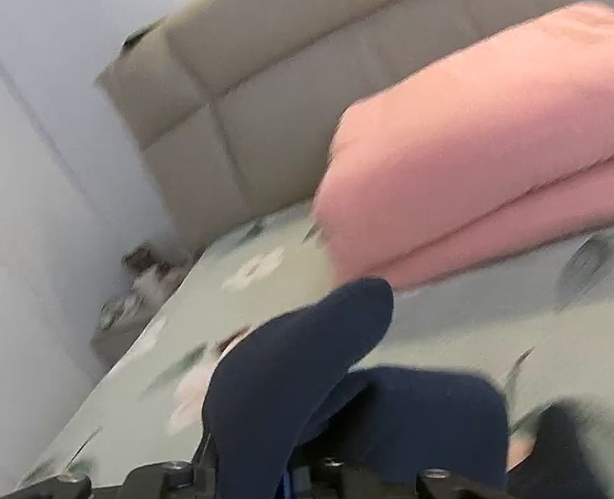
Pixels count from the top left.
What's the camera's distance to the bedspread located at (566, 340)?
Estimated at 42.7 centimeters.
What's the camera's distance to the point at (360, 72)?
Estimated at 105.7 centimeters.
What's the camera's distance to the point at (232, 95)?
Estimated at 118.8 centimeters.
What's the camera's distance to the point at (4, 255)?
Estimated at 137.7 centimeters.
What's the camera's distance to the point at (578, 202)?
Estimated at 54.6 centimeters.
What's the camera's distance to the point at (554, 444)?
Estimated at 32.5 centimeters.
